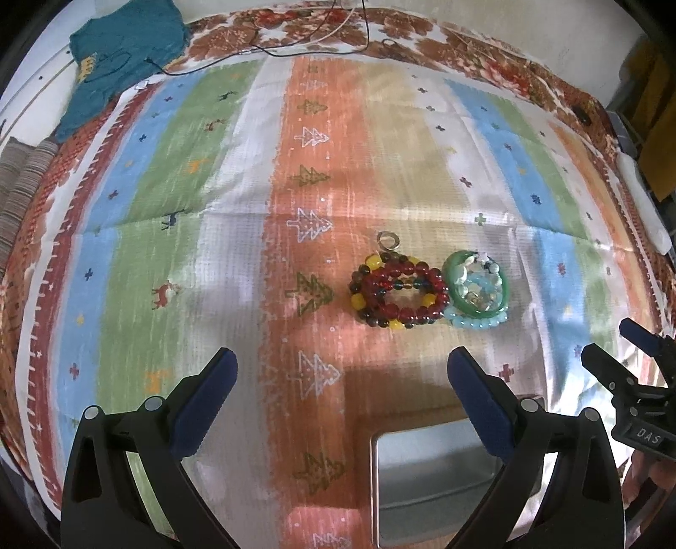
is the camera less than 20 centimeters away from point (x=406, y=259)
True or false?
False.
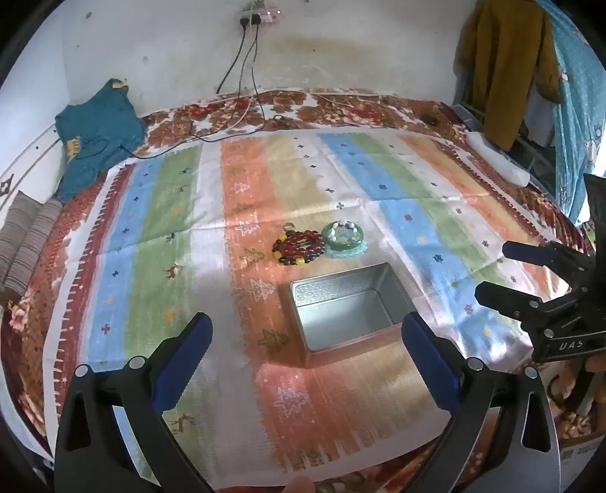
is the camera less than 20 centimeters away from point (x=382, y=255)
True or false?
False.
